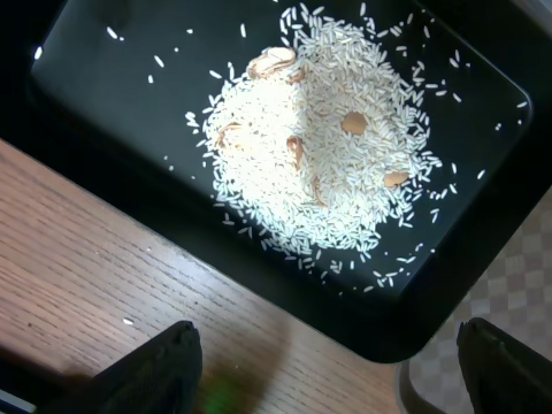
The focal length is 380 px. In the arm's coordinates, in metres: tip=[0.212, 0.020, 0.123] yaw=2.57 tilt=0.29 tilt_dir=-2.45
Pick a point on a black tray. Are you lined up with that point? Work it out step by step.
Black tray: pixel (110, 115)
Going straight down, the gripper lands at: (305, 225)
Error right in the picture ≈ -0.108 m
Error up in the picture ≈ 0.063 m
Picture right, in the arm's axes = (cos(yaw), sin(yaw)) = (cos(2.57), sin(2.57)) = (-0.841, 0.541)
Picture up, in the arm's axes = (-sin(yaw), cos(yaw)) = (-0.541, -0.841)
Move = error right * picture right + error up * picture up = -0.108 * (-0.841, 0.541) + 0.063 * (-0.541, -0.841) = (0.057, -0.111) m
Goal = tip + move = (0.212, 0.020) + (0.057, -0.111) = (0.269, -0.091) m
Length of the move = sqrt(0.057^2 + (-0.111)^2) = 0.125 m
Lined up (within 0.02 m)? 0.125 >= 0.02, so no
